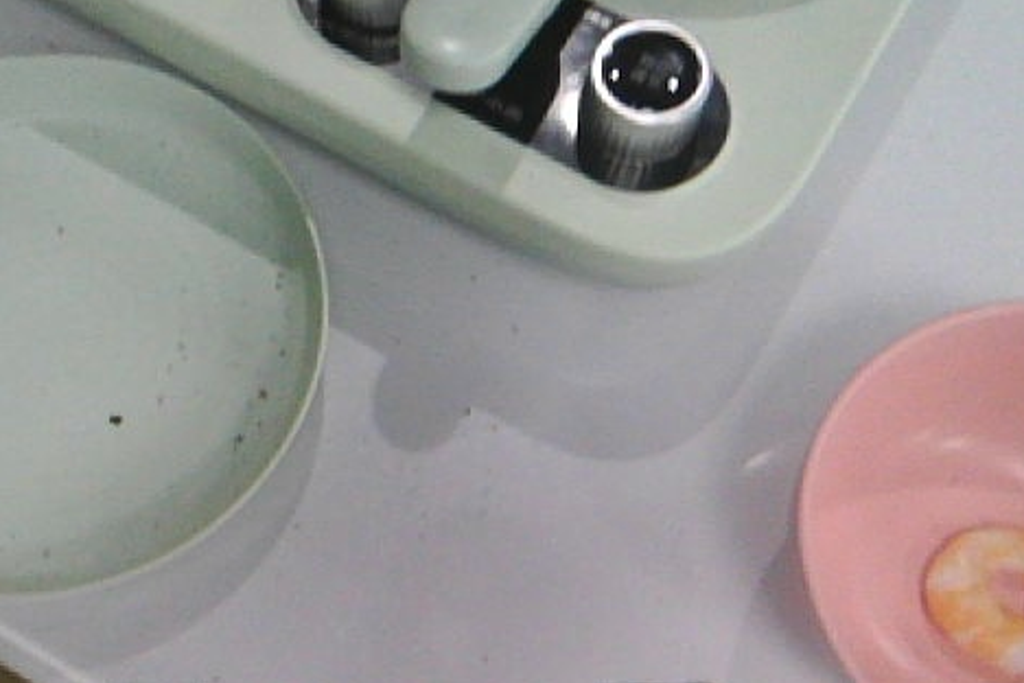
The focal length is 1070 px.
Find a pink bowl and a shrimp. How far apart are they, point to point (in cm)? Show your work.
Pink bowl: at (955, 432), depth ≈ 31.9 cm
Shrimp: at (1003, 635), depth ≈ 30.6 cm
Difference across the image ≈ 5.8 cm
Depth difference = 31.9 - 30.6 = 1.3 cm
Distance = sqrt(difference across the image^2 + depth difference^2) = sqrt(5.8^2 + 1.3^2) = 5.9 cm
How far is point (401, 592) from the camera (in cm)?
33.1
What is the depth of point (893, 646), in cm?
31.4
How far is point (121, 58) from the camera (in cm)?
38.2
